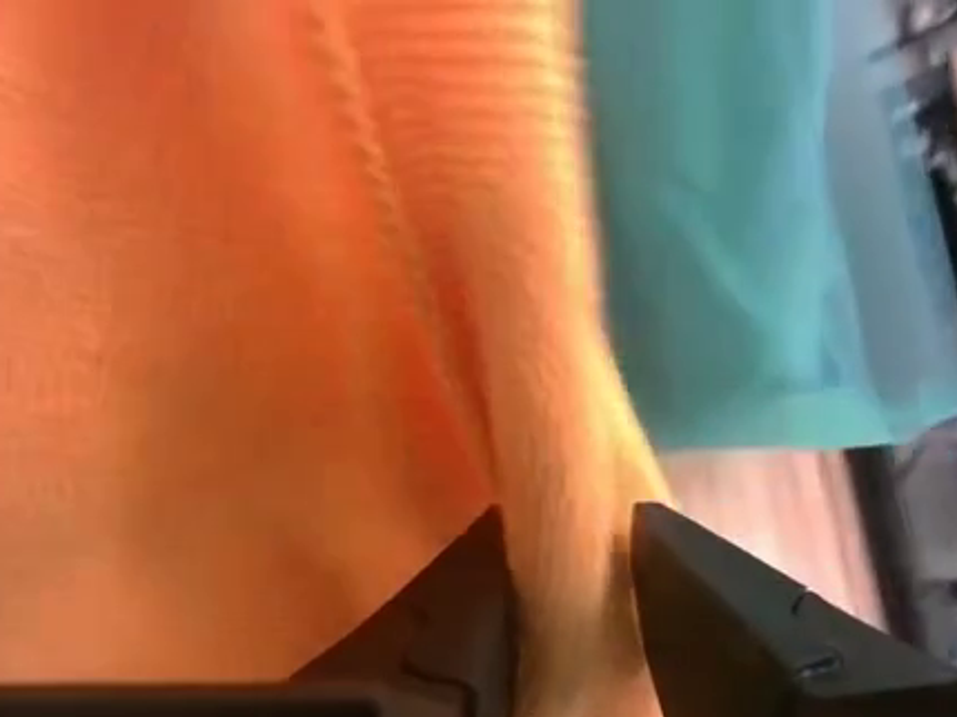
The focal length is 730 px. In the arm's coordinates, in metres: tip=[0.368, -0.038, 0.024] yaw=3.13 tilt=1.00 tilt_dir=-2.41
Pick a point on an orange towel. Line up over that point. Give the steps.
Orange towel: at (566, 482)
Spot straight below the gripper: (391, 538)
Gap right in the image ≈ -0.014 m, after correcting for the viewing angle (in raw pixels, the point is right of the landing spot)
Gap up in the image ≈ 0.004 m
Image right, in the arm's axes = (cos(yaw), sin(yaw)) = (cos(3.13), sin(3.13)) = (-1.000, 0.012)
Image up, in the arm's axes = (-sin(yaw), cos(yaw)) = (-0.012, -1.000)
Move = gap right × image right + gap up × image up = -0.014 × (-1.000, 0.012) + 0.004 × (-0.012, -1.000) = (0.014, -0.004) m
New position = tip + move = (0.368, -0.038) + (0.014, -0.004) = (0.382, -0.042) m
Length of the move = √(0.014² + (-0.004)²) = 0.015 m
Lined up to begin with (within 0.02 m)? 0.015 < 0.02, so yes
